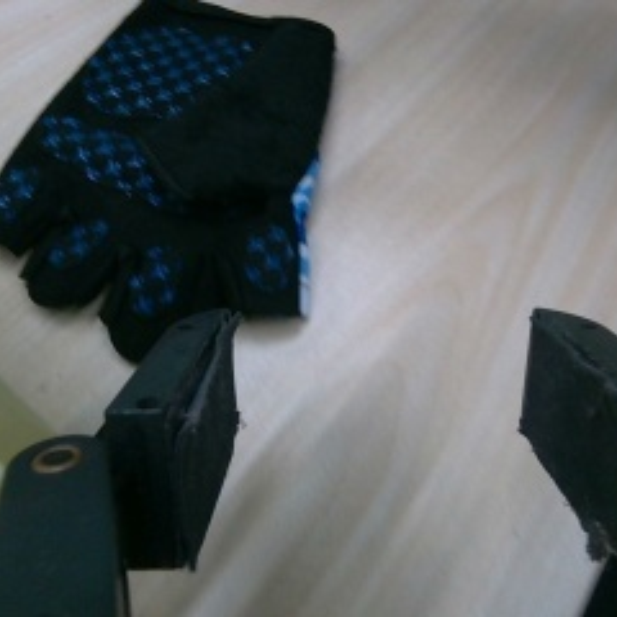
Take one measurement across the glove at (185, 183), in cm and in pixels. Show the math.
Actual size: about 8.4 cm
Edge pixels: (5, 163), (307, 198)
Apparent size = sqrt((307 - 5)^2 + (198 - 163)^2) = 304 px
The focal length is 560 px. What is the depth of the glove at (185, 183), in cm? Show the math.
Distance from the camera = focal length * actual size / apparent size = 560 * 8.4 / 304 = 15.5 cm
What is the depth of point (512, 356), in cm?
14.5
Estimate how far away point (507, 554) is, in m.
0.122
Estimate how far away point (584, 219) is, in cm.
16.7
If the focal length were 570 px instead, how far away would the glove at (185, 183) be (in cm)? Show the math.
Distance from the camera = focal length * actual size / apparent size = 570 * 8.4 / 304 = 15.8 cm
